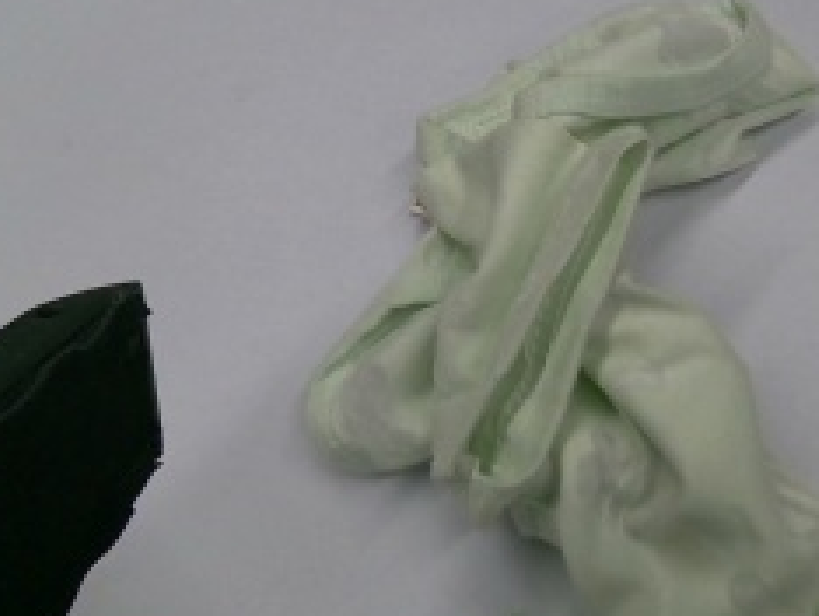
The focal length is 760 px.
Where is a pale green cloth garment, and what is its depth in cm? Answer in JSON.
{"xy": [523, 376], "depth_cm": 16.3}
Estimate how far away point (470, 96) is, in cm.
24.6
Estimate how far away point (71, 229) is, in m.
0.25
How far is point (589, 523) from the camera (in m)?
0.15
